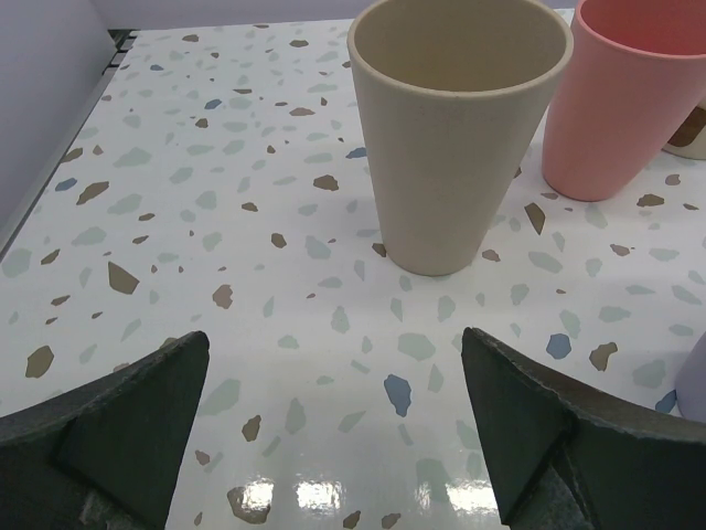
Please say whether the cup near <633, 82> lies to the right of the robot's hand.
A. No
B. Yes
B
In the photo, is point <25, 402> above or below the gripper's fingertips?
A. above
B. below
B
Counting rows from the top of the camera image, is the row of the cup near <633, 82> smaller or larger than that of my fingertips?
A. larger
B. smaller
B
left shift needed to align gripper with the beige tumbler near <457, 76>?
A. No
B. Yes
A
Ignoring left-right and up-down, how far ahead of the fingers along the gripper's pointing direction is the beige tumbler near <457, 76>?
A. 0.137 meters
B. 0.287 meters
A
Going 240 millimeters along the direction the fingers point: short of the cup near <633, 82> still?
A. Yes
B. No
B
